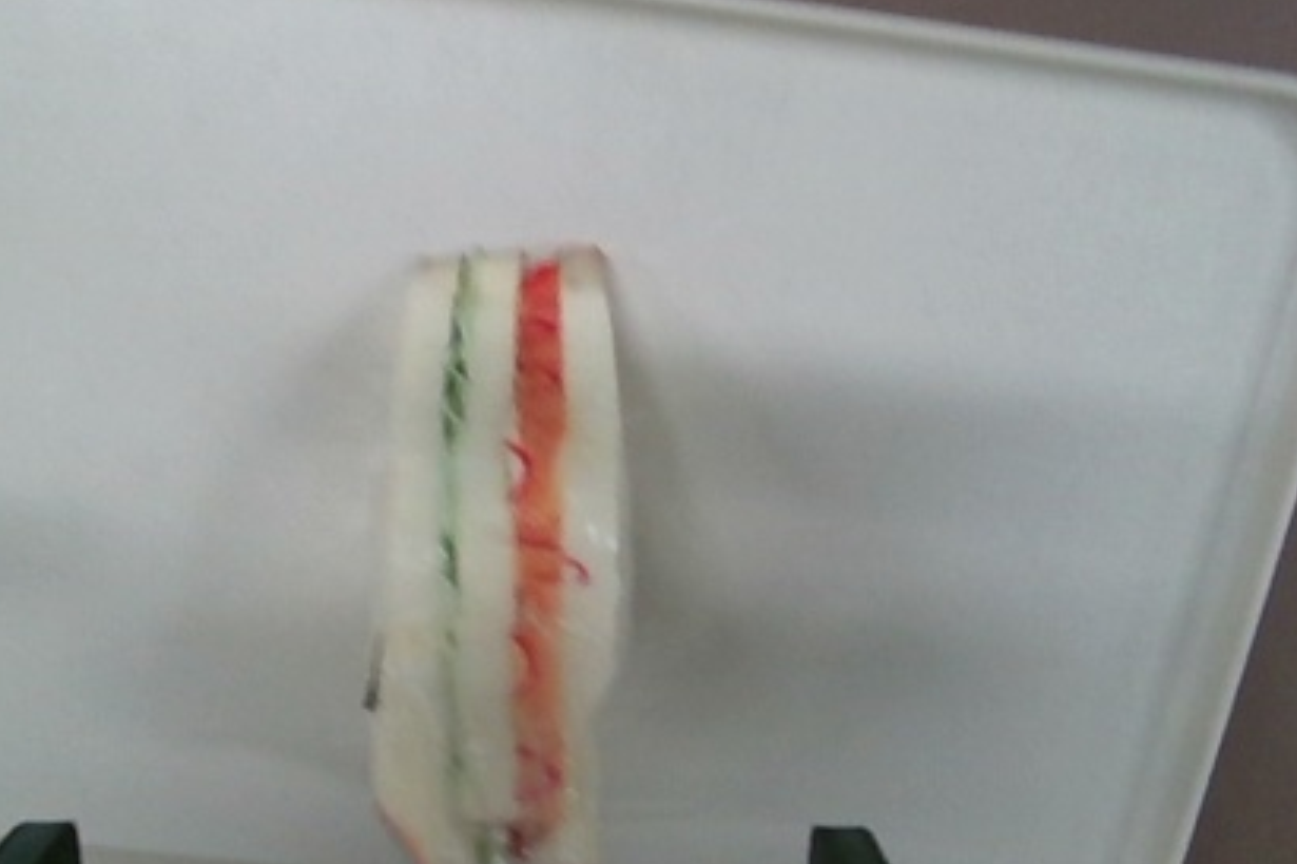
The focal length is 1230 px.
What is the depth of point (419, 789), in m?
0.242
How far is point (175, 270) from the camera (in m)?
0.304
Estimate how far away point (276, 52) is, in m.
0.291
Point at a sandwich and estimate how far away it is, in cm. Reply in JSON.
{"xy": [504, 574], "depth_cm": 25.7}
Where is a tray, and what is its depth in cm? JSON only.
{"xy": [99, 305], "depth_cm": 30.7}
